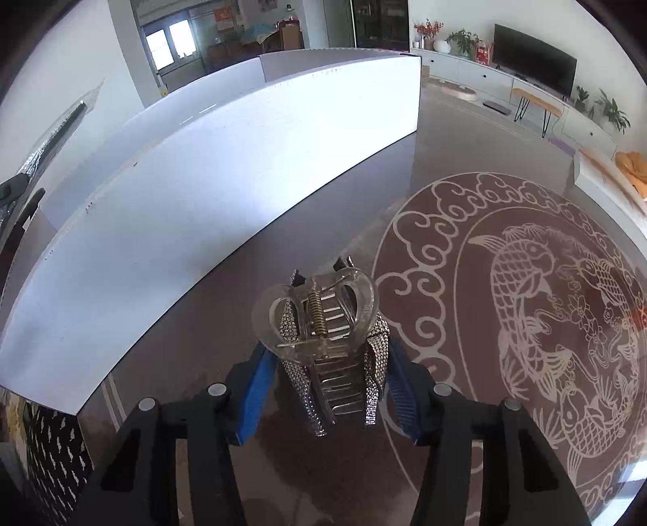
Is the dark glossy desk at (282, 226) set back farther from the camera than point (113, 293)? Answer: yes
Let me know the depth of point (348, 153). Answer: about 0.207m
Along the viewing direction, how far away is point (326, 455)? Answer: about 0.100m
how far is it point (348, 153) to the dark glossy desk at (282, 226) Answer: about 0.094m
